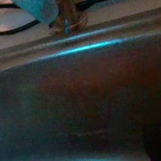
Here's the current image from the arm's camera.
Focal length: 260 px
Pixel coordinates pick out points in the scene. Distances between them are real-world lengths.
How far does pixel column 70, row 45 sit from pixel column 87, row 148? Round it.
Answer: About 6 inches apart.
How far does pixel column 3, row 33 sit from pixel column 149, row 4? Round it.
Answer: About 7 inches apart.
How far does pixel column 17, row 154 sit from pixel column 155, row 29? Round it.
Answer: About 9 inches apart.
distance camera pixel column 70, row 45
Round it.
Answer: I'd say 11 inches.
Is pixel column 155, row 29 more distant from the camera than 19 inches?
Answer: No.
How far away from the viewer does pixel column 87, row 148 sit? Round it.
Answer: It's about 13 inches away.
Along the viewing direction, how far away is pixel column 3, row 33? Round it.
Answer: The depth is 13 inches.
